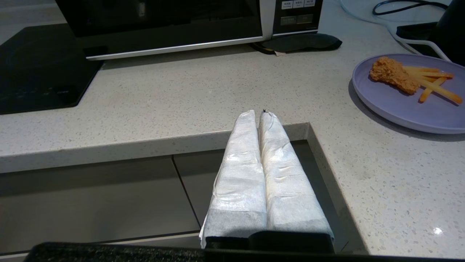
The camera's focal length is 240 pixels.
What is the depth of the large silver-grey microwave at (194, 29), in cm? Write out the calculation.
Real span ≈ 48.1 cm
Edge pixels: (72, 29), (316, 29)
Span in the image = 316 − 72 = 244 px
Depth = focal length × real span ÷ span in the image = 240 × 48.1 ÷ 244 = 47.3 cm
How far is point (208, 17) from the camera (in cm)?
44.6
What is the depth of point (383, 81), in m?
0.399
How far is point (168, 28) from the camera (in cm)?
45.3
